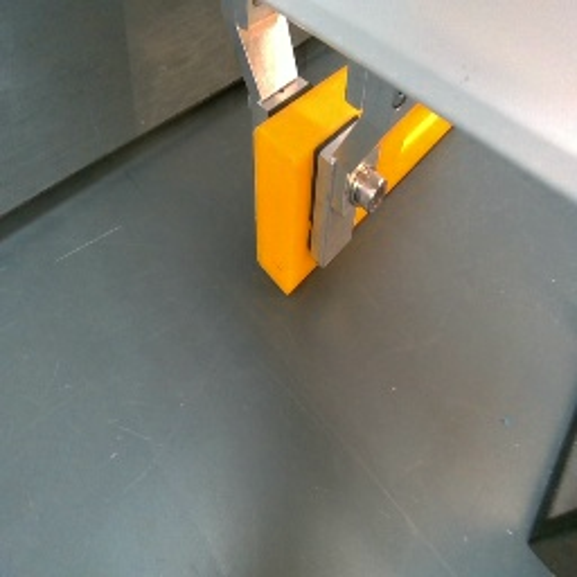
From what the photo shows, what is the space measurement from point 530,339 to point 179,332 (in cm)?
14.7

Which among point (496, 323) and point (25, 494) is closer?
point (25, 494)

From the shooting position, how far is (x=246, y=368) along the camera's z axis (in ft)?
0.449

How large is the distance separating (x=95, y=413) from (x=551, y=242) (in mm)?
213

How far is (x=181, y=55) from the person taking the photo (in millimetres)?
191

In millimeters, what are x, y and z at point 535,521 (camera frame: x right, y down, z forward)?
(84, 57, 116)

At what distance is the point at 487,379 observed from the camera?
0.139 m

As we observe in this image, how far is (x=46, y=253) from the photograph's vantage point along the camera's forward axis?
157mm

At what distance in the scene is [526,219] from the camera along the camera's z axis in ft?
0.592

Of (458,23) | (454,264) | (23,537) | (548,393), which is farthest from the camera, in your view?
(454,264)

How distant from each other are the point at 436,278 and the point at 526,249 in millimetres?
52

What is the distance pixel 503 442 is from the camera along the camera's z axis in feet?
0.419

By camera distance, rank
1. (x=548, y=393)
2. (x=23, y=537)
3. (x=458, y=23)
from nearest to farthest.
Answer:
(x=458, y=23)
(x=23, y=537)
(x=548, y=393)

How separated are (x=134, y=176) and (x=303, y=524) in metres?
0.147

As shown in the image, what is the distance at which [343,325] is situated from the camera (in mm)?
147

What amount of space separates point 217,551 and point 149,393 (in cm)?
4.8

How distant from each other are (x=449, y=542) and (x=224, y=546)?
0.236ft

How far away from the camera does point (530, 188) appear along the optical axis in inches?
7.56

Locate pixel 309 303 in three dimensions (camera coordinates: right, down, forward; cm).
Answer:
(1.2, 0.4, 15.2)

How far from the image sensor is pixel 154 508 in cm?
11.3

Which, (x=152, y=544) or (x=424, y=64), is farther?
(x=152, y=544)

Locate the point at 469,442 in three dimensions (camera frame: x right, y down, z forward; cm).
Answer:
(6.8, 4.1, 12.7)

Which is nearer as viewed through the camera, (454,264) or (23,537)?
(23,537)
